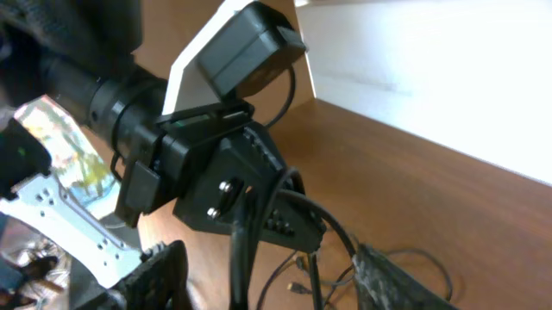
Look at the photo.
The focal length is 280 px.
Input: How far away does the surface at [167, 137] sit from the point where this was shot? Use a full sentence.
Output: The surface at [167, 137] lies at roughly 5.4 inches from the camera.
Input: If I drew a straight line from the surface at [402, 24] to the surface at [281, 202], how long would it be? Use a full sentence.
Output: Measured point to point, the surface at [402, 24] and the surface at [281, 202] are 27.9 inches apart.
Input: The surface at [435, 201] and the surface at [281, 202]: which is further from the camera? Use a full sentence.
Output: In this photo, of the surface at [435, 201] and the surface at [281, 202], the more distant one is the surface at [435, 201].
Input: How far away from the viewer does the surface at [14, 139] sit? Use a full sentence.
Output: From the lens, the surface at [14, 139] is about 14.1 inches away.
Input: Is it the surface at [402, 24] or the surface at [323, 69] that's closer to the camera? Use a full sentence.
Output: Between the surface at [402, 24] and the surface at [323, 69], the lens is nearest to the surface at [402, 24].
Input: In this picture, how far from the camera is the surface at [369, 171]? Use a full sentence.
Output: Measured from the camera, the surface at [369, 171] is 29.1 inches away.
